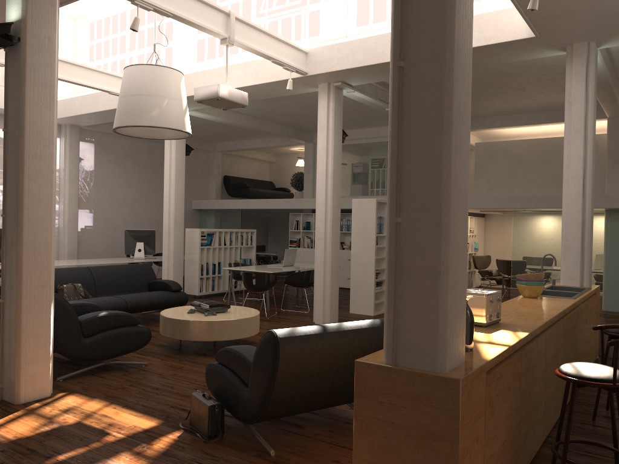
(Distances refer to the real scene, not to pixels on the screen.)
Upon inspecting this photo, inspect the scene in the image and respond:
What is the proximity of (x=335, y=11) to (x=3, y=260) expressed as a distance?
8.34 m

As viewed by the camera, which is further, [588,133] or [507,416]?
[588,133]

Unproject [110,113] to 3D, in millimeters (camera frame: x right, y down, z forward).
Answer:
(-5437, -3236, 14678)

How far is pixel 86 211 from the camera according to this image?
17361 mm

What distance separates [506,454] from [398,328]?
1503mm

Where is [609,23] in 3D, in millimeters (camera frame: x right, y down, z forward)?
(4250, -2963, 7606)

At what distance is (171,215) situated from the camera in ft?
45.2

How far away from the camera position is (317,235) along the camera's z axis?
36.6 ft

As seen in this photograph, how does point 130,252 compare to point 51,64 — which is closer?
point 51,64

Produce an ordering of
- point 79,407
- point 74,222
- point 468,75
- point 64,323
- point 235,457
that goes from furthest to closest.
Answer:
point 74,222 > point 64,323 > point 79,407 > point 235,457 > point 468,75

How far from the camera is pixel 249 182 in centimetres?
2303

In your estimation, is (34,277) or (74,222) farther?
(74,222)

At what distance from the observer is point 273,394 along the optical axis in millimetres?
4544

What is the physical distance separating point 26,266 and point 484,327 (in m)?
4.80

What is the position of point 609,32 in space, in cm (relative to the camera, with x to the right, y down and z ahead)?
(445, -296, 795)

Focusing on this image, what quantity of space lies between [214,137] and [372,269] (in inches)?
408

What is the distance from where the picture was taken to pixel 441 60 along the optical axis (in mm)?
3142

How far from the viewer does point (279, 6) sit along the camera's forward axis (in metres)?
12.0

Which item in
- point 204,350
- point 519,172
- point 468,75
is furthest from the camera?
point 519,172

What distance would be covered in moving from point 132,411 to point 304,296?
32.4ft

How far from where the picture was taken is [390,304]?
3320 mm

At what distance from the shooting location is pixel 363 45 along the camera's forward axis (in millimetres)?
9803

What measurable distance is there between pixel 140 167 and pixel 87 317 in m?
13.0
